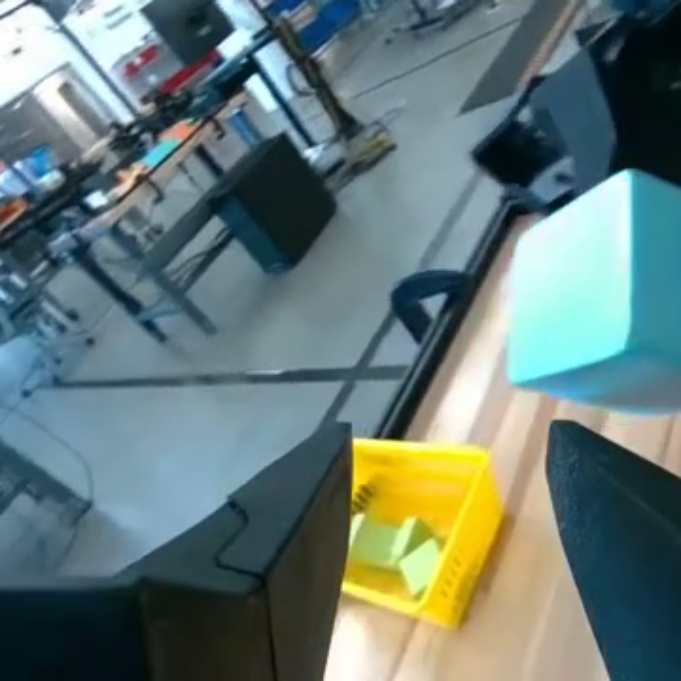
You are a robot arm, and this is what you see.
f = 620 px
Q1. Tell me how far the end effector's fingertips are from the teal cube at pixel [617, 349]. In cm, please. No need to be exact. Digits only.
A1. 4

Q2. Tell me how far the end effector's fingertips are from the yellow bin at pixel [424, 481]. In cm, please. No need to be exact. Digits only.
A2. 38

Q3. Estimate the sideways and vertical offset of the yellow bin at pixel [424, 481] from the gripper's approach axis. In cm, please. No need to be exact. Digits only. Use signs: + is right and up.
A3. (1, -21)

